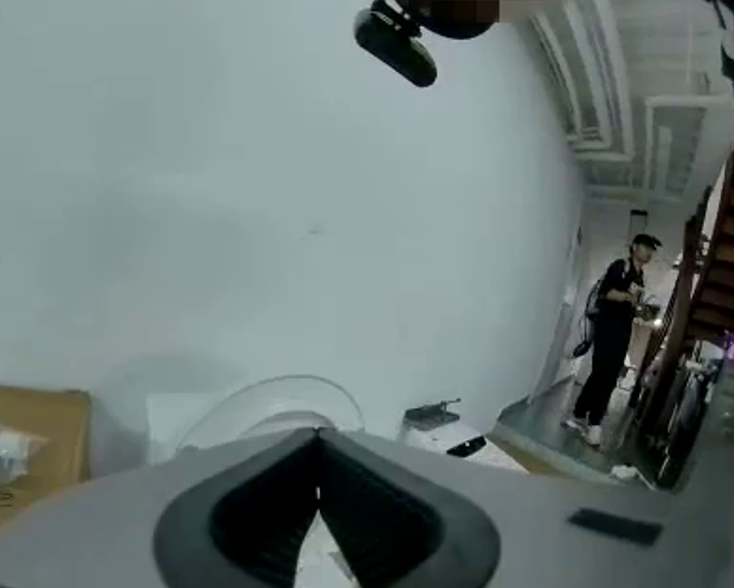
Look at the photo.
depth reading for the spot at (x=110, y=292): 34.4 cm
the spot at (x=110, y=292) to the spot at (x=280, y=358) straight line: 37.0 cm
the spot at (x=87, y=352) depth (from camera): 32.8 cm
